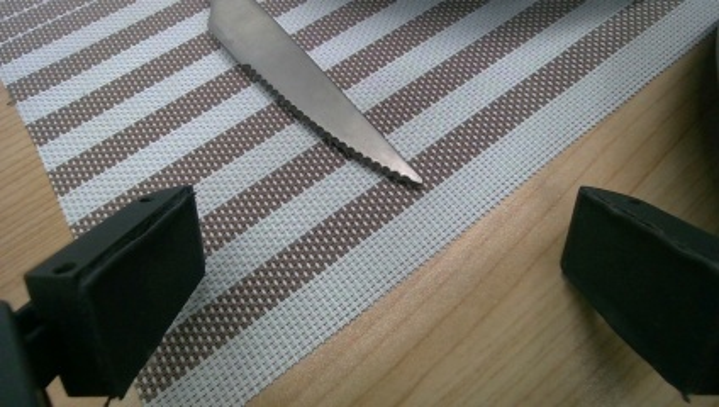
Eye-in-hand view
Query: Checking: how far is the spot at pixel (x=146, y=263) from the serrated knife at (x=314, y=94)? Answer in centimetres. Leave out the unit.
Result: 7.4
Query: distance from camera to the serrated knife at (x=314, y=94)? Answer in centimetres. Leave out the unit.
Result: 11.8
Query: How far into the scene is the spot at pixel (x=640, y=77), counting from the camera? Answer in centimetres. Leave out the unit.
Result: 11.9
Query: Compute the depth of the spot at pixel (x=646, y=36) in camera coordinates. Answer in centimetres. Leave out the unit.
Result: 12.6
Query: Depth-wise, how much farther is the spot at pixel (x=339, y=246) than the spot at pixel (x=146, y=263)? Answer in centimetres. Leave out the unit.
Result: 3.5
Query: How far away does the spot at pixel (x=331, y=60) sit from the point where this was shot? Answer in centimetres. Leave out the unit.
Result: 12.8
